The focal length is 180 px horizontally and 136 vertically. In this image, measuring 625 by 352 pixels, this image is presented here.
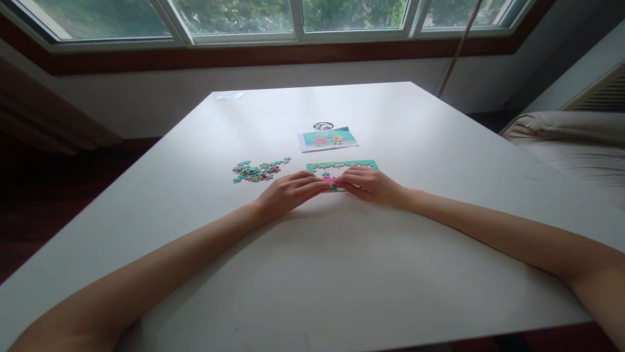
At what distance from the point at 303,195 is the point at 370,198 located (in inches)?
4.12

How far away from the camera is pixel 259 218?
0.847 ft

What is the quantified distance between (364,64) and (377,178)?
1.570 meters

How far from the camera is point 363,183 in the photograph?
266mm

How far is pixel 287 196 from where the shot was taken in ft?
0.830

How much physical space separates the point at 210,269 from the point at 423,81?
1917 millimetres

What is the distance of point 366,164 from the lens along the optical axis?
1.244ft

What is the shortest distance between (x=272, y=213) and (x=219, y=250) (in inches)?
3.61

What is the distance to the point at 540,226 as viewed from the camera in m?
0.194

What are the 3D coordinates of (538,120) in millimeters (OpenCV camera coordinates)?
(1372, -450, 942)

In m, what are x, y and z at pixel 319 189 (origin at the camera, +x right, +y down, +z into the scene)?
(0.012, 0.027, 0.275)

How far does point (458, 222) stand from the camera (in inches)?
9.08

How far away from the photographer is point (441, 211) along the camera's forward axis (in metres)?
0.238

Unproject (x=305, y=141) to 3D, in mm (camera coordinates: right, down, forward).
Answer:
(-16, -120, 465)

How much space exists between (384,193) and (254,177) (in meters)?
0.258

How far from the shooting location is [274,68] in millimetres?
1348

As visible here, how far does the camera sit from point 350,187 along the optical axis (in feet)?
0.920
